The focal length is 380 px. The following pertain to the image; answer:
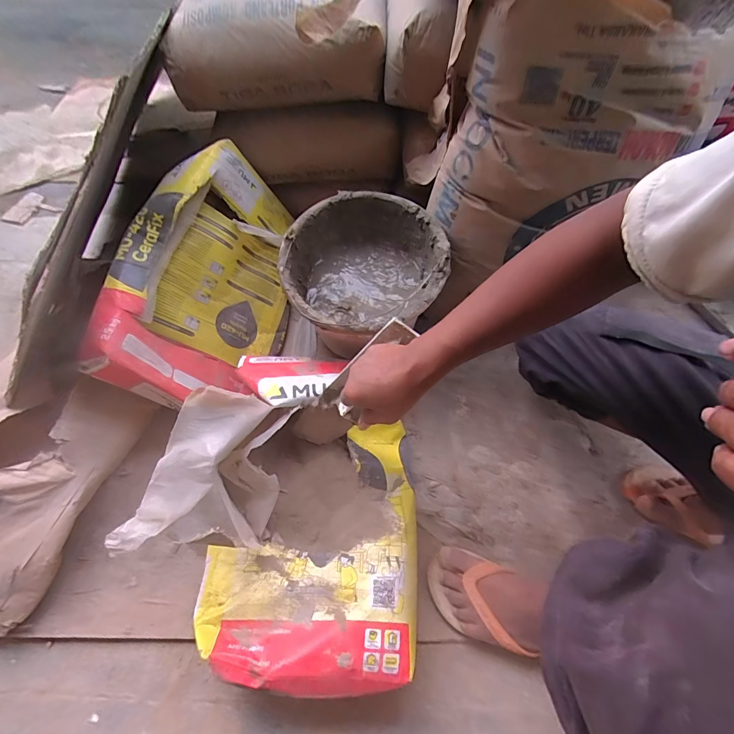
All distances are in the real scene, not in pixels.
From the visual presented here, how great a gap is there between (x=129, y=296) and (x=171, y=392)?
0.489 feet

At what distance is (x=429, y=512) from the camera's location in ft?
1.934

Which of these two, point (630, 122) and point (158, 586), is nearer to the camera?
point (630, 122)

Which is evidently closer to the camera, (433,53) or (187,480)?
(187,480)

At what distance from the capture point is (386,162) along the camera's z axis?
75.5 centimetres

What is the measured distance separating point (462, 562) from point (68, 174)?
4.243 ft

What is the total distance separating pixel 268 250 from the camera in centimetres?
74.4

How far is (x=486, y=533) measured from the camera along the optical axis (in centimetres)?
57.8

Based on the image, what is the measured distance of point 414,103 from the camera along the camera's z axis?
2.128 feet

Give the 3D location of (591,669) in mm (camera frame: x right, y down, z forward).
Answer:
(106, 143, 178)

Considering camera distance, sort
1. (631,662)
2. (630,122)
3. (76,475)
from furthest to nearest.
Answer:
(76,475) → (630,122) → (631,662)

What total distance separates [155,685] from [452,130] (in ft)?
2.921

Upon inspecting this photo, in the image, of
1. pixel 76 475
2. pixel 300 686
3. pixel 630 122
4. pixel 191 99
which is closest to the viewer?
pixel 300 686

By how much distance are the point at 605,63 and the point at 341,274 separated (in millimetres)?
450

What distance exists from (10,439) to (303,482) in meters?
0.495

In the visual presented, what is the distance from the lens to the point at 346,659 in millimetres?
416

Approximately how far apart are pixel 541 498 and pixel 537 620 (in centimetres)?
18.0

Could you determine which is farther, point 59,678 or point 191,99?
point 191,99

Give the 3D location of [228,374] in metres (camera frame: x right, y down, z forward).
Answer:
(-0.240, 0.014, 0.649)

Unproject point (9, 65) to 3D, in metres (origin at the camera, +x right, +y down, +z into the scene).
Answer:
(-1.144, -0.963, 1.203)

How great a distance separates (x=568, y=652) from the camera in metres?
0.188

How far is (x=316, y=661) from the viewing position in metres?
0.413

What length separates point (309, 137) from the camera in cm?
71.6
